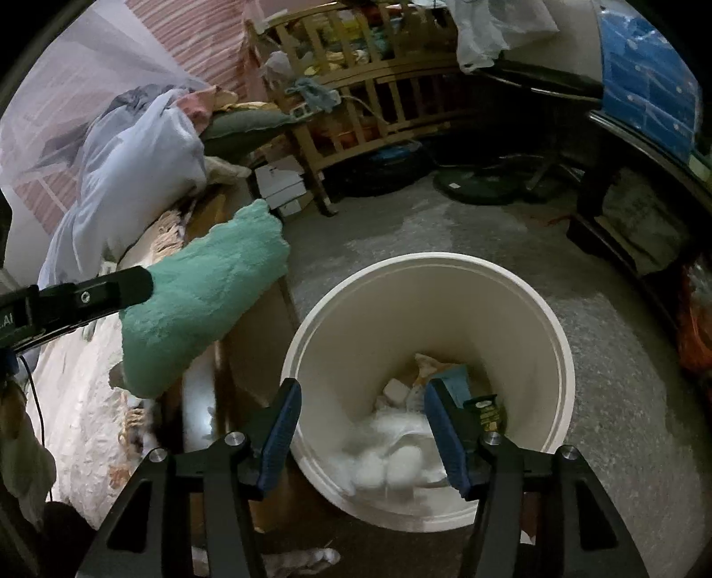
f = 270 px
Prompt: Distance of the bucket at (427,260) from camera < 50 centimeters?
Response: yes

Prompt: What's nearer the camera in this picture, the point at (358,108) or the green wrapper at (487,411)?
Response: I'd say the green wrapper at (487,411).

Prompt: How far away does the point at (457,228) sit from the point where this was shot? Roughly is fine.
Response: That's 83 centimeters.

Prompt: What's the range from the camera to the point at (165,400)? Roughly is fine.
Response: Roughly 16 centimeters from the viewpoint.

Prompt: From where this photo was taken, how far away is the point at (310,199)? Roughly is fine.
Response: The camera is 106 centimeters from the point at (310,199).

Prompt: Estimate how far from the lens the point at (423,349) is. Roughly is fine.
Response: The point at (423,349) sits about 41 centimeters away.

